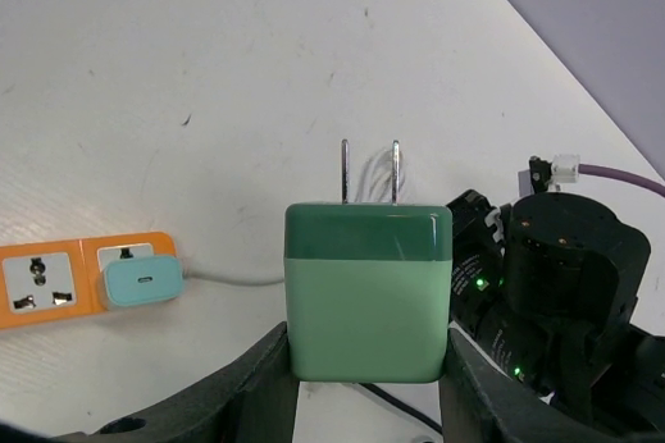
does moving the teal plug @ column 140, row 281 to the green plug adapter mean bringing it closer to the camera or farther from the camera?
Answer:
Closer.
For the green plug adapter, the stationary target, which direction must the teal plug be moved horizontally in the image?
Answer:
Right.
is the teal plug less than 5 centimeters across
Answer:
Yep.
